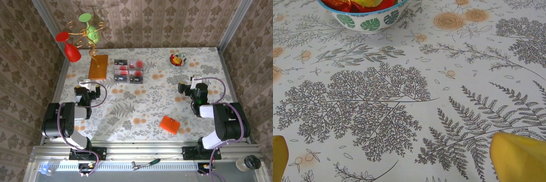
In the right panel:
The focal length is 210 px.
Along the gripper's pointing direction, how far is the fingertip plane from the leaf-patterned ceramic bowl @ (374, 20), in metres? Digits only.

0.157

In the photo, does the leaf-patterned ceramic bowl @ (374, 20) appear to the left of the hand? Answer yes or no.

Yes

